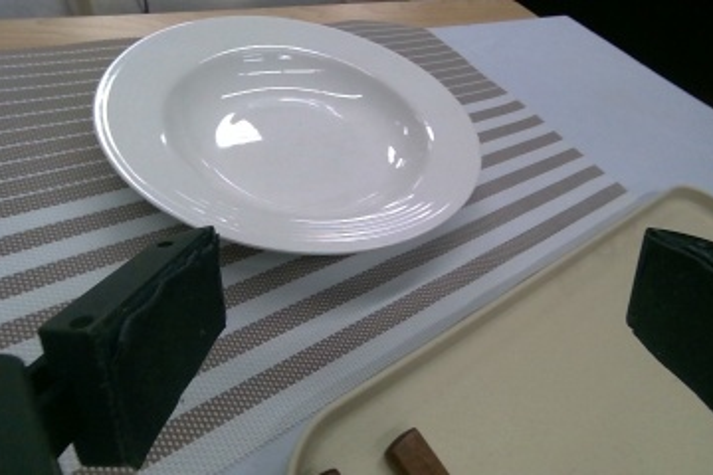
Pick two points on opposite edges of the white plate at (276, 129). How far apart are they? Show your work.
Physical size: about 20.4 cm
Edge pixels: (98, 135), (474, 135)
Size in the image = 474 - 98 = 376 px
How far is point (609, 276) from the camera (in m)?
0.266
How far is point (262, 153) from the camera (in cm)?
25.9
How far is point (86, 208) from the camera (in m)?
0.211
